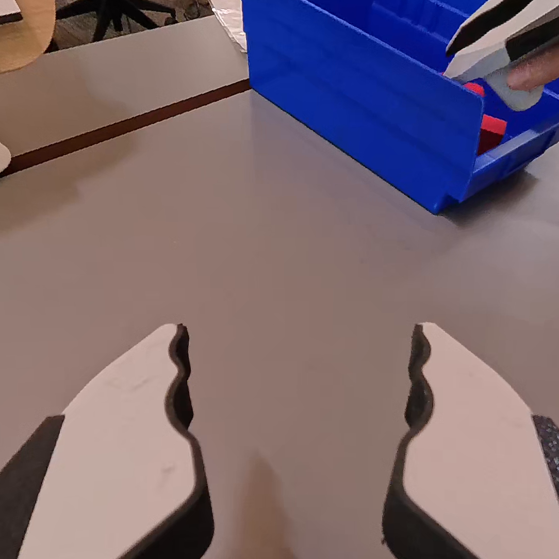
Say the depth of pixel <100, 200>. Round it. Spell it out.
Thirty-six centimetres
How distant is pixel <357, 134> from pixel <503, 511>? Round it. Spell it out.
Thirty-nine centimetres
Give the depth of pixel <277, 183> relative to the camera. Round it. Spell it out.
Forty centimetres
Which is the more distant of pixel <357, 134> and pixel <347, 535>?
Pixel <357, 134>
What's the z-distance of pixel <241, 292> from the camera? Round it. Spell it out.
Thirty centimetres
